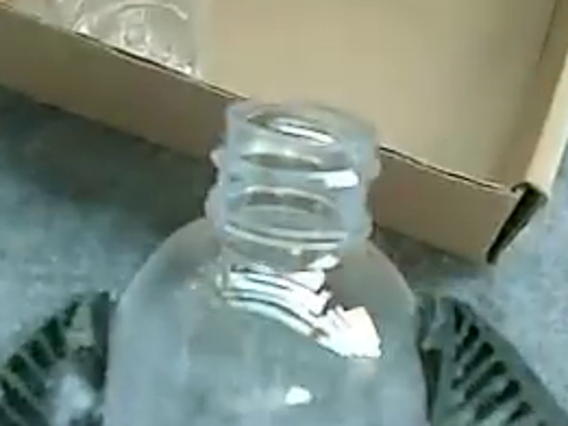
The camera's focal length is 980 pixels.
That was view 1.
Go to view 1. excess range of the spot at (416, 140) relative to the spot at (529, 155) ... 4.4cm
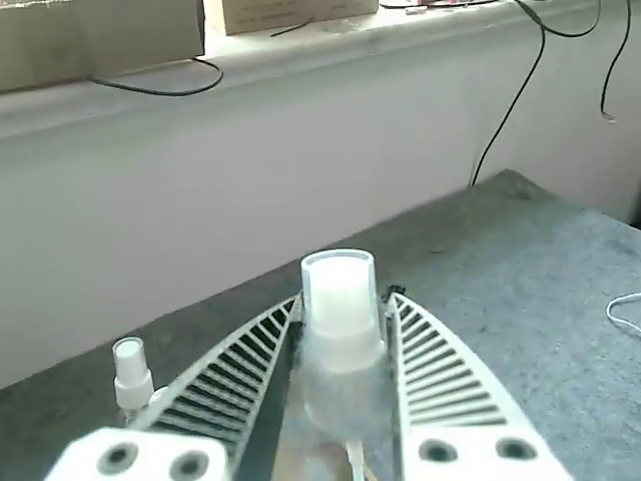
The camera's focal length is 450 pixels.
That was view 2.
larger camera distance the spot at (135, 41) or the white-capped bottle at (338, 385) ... the spot at (135, 41)
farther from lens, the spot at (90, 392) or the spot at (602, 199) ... the spot at (602, 199)
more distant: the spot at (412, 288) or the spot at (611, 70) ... the spot at (611, 70)
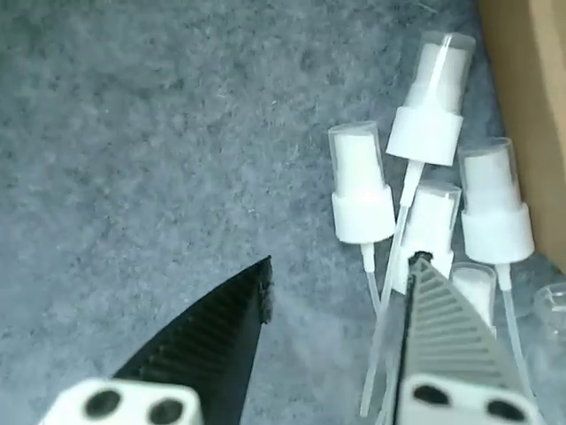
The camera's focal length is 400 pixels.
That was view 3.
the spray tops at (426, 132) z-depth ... 13.2cm
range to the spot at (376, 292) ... 17.5cm
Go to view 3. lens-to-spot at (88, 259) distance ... 18.6cm
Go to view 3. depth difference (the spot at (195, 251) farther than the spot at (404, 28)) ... 3.8cm
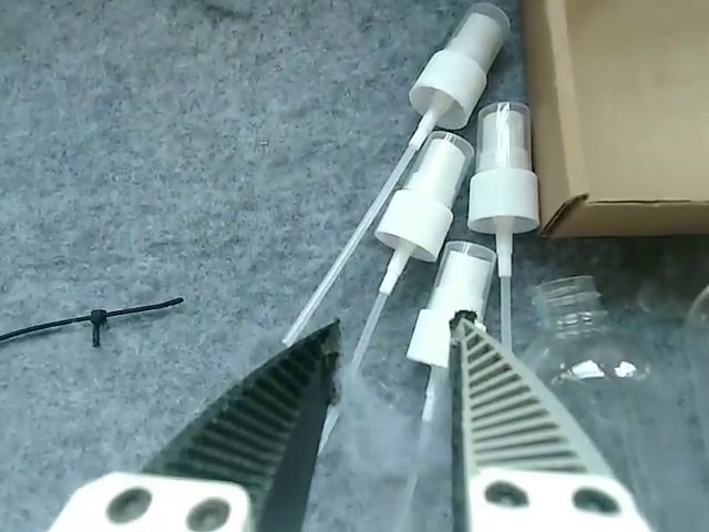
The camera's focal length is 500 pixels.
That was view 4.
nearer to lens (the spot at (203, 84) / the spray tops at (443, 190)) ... the spray tops at (443, 190)
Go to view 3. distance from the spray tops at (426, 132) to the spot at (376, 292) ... 7.5cm
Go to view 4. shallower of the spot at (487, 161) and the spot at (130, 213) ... the spot at (487, 161)
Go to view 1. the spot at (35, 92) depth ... 24.6cm
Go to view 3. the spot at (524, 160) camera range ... 13.3cm
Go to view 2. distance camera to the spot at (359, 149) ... 56.0cm
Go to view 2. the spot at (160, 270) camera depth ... 48.3cm
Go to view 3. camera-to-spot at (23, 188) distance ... 17.8cm
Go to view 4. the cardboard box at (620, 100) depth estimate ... 17.7cm
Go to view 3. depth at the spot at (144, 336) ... 19.7cm
